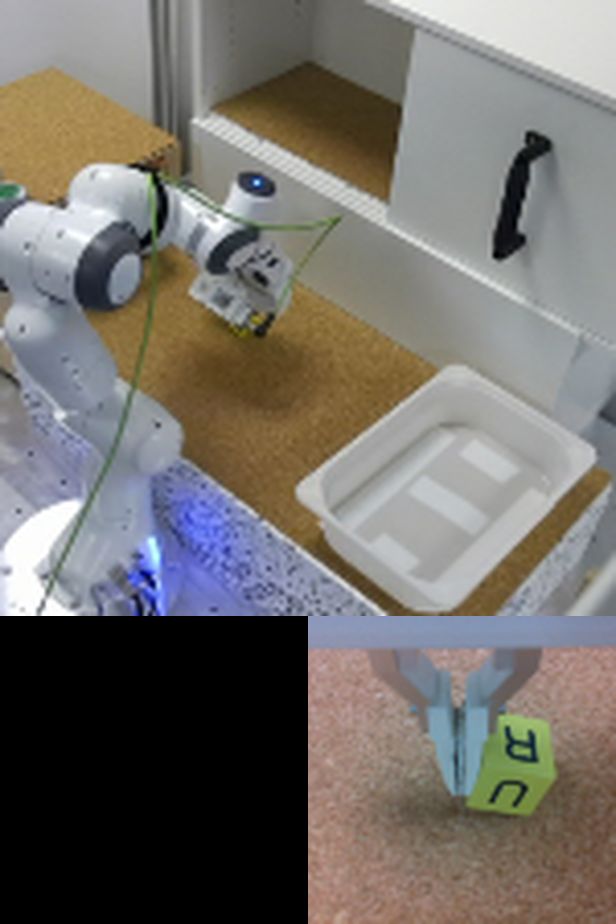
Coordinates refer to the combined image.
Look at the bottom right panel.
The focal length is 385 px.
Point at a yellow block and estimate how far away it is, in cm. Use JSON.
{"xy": [507, 768], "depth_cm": 16.6}
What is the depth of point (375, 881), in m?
0.190
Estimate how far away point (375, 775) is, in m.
0.229
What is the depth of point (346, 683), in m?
0.281
